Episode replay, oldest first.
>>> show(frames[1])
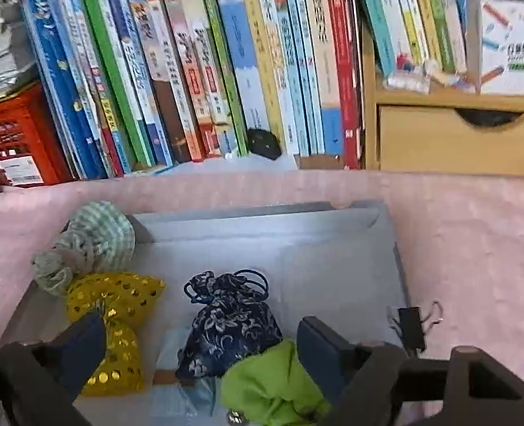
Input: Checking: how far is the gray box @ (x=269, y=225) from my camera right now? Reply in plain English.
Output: The estimated depth of the gray box @ (x=269, y=225) from the camera is 36.8 centimeters.
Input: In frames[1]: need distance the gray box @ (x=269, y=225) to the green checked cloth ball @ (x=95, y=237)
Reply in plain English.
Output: The distance of the gray box @ (x=269, y=225) from the green checked cloth ball @ (x=95, y=237) is about 14.7 centimeters.
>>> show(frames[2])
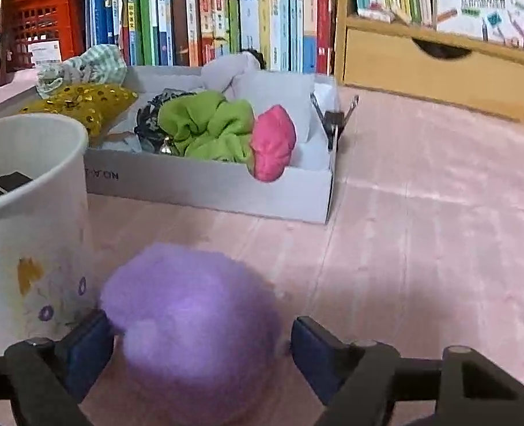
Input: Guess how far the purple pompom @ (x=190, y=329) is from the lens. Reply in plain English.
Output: The purple pompom @ (x=190, y=329) is at a depth of 11.4 centimeters.
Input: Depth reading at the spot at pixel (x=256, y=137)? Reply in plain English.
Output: Relative to the camera, the spot at pixel (x=256, y=137) sits at a depth of 24.3 centimeters.
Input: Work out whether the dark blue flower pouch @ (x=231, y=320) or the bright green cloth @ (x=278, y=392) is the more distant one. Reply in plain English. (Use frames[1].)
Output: Of the dark blue flower pouch @ (x=231, y=320) and the bright green cloth @ (x=278, y=392), the one sitting further away is the dark blue flower pouch.
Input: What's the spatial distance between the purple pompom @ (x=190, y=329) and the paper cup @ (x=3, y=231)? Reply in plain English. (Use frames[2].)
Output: In the real scene, the purple pompom @ (x=190, y=329) and the paper cup @ (x=3, y=231) are separated by 5.7 centimeters, point to point.
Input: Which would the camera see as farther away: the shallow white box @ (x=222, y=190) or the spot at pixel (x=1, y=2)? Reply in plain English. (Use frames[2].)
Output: Ranking the shallow white box @ (x=222, y=190) and the spot at pixel (x=1, y=2) by depth, the farther comes out as the spot at pixel (x=1, y=2).
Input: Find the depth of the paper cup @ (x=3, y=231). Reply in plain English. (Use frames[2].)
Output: The depth of the paper cup @ (x=3, y=231) is 9.7 centimeters.
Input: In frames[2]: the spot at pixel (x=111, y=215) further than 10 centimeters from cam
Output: yep
